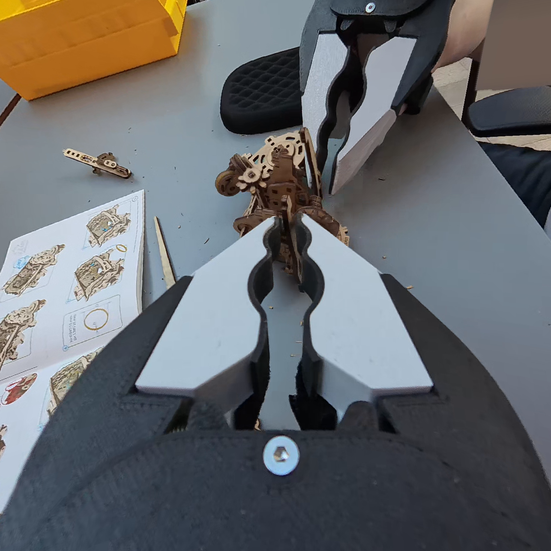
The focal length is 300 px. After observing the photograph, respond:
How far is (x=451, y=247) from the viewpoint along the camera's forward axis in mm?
191

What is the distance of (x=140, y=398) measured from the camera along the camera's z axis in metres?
0.068

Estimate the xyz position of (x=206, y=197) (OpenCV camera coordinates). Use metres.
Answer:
(-0.062, -0.073, 0.272)

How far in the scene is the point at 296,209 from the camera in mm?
158

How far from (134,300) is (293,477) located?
0.676 ft

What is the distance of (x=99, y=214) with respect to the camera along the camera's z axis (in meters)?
0.298

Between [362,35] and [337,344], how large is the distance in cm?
22.7

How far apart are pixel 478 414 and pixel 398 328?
0.023 m

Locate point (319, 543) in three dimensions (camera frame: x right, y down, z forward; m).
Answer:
(0.006, 0.036, 0.045)

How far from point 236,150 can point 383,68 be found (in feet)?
0.537

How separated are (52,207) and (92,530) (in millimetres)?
364

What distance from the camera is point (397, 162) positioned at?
0.235 m

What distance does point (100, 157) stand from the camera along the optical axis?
0.327 metres

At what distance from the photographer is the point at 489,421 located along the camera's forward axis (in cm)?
6.0

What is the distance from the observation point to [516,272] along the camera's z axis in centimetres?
17.4

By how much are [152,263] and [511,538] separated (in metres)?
0.251

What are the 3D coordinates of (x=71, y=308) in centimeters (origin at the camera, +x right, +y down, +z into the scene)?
(-15.3, 2.2, 24.0)

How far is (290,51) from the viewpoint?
327 millimetres
